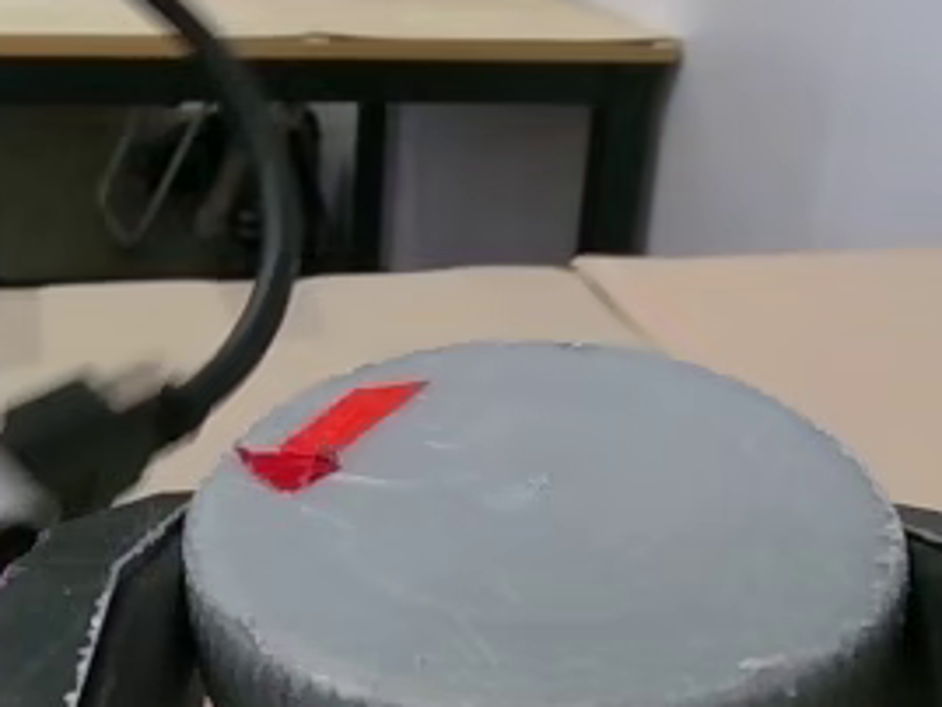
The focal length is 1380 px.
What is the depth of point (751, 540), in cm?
9.0
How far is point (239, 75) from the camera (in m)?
0.188
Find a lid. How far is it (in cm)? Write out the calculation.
Location: (544, 586)
Endpoints: (190, 598), (901, 598)
Size in pixels = 901 − 190 = 711 px
Actual size ≈ 4.4 cm
Depth = focal length × actual size / size in pixels = 1380 × 4.4 / 711 = 8.5 cm
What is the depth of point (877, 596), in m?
0.085
